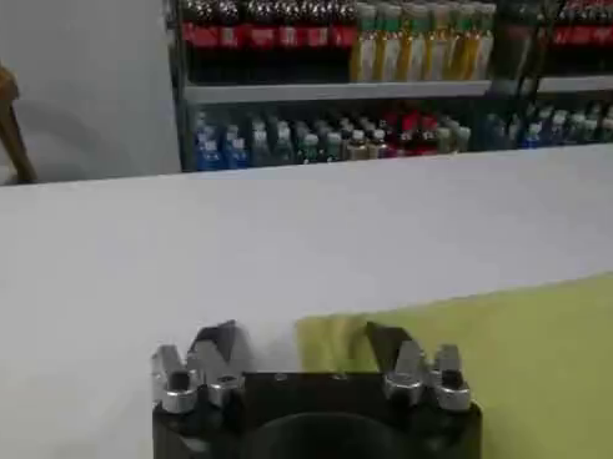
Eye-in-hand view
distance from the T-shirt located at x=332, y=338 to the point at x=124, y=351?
around 11.0 centimetres
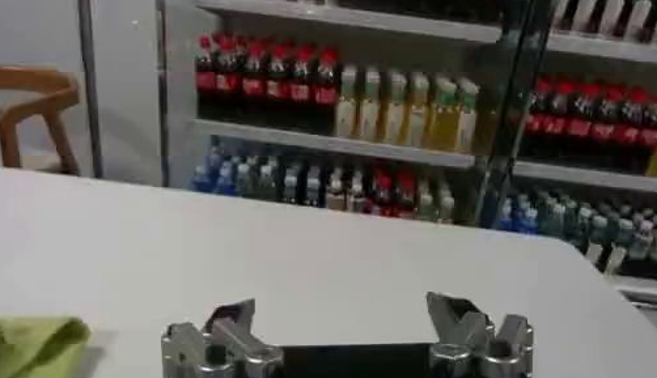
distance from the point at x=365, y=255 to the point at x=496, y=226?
around 89.9 centimetres
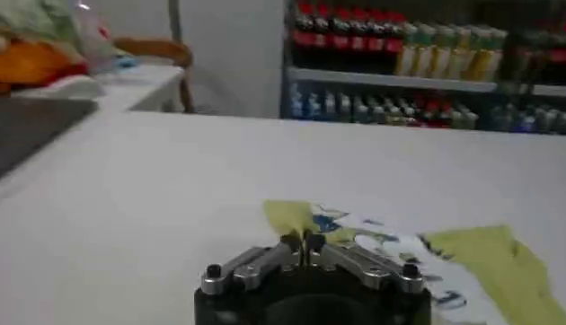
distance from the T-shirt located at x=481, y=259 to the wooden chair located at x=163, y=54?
around 160.9 centimetres
